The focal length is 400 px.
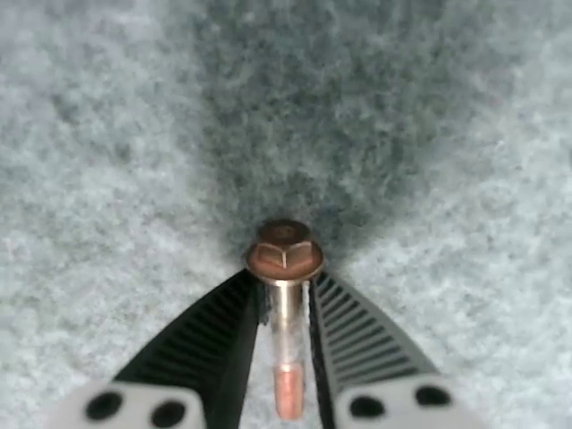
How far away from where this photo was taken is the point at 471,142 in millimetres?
120

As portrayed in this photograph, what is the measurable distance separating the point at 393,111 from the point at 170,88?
0.207 feet

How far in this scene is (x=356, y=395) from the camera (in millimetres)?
75

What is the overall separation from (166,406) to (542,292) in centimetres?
12.8

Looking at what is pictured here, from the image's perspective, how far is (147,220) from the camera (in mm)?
124

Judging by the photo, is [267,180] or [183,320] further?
[267,180]

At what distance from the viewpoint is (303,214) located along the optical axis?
0.416 ft

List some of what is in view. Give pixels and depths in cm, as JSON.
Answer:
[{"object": "held bolt", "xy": [286, 326], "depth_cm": 12.3}]

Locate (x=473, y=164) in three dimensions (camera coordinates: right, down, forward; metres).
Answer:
(0.056, -0.015, 0.123)

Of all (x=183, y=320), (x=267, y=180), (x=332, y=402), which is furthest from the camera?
(x=267, y=180)

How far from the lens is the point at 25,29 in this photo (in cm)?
10.1

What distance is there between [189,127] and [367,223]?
0.06m

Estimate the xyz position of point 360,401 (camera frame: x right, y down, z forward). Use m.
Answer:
(0.013, 0.034, 0.074)

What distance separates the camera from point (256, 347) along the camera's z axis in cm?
14.4

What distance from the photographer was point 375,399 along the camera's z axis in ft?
0.24

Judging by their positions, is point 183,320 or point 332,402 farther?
point 183,320

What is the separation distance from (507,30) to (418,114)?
0.03 meters

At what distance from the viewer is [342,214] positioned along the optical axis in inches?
5.00
